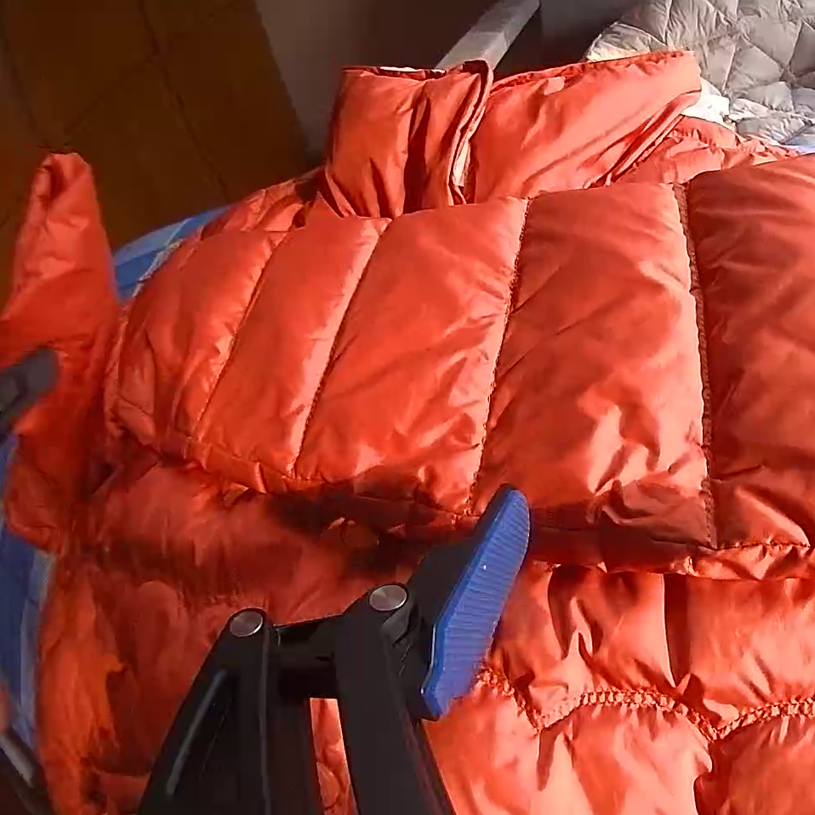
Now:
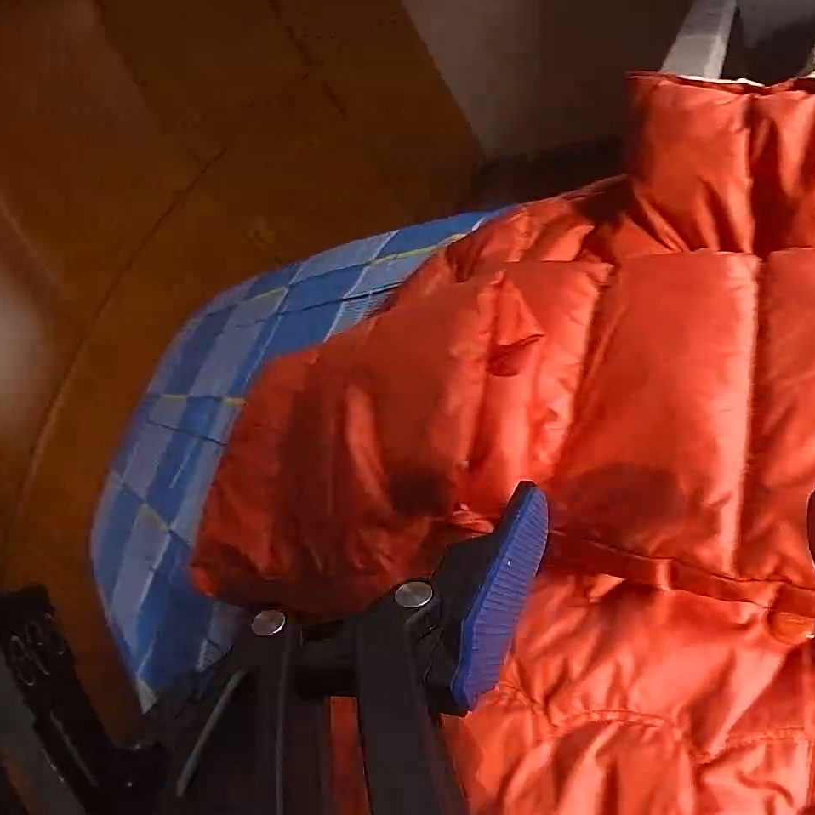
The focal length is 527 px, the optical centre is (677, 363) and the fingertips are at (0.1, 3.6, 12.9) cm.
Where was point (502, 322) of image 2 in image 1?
[184, 275]
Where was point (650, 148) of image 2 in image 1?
[339, 132]
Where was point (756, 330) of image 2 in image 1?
[361, 276]
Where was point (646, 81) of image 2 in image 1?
[351, 74]
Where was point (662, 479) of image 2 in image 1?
[261, 395]
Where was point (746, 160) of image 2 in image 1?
[407, 137]
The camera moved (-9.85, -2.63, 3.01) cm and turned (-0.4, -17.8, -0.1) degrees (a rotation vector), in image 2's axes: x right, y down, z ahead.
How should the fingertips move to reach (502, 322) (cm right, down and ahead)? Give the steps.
Same point in image 1: (184, 275)
Lens distortion: too large to triangulate
Depth ≈ 18.1 cm
Right of the camera ≈ -6.3 cm
Down from the camera ≈ -1.5 cm
Offset = (right, down, depth) − fingertips = (-6.3, -1.5, 18.1) − (0.1, 3.6, 12.9) = (-6.4, -5.1, 5.2) cm
Between the fingers? no
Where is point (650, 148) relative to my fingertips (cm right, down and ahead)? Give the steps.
Same point in image 1: (339, 132)
Lens distortion: too large to triangulate
Depth ≈ 25.0 cm
Right of the camera ≈ -1.4 cm
Down from the camera ≈ -10.9 cm
Offset = (right, down, depth) − fingertips = (-1.4, -10.9, 25.0) − (0.1, 3.6, 12.9) = (-1.5, -14.5, 12.1) cm
Between the fingers? no
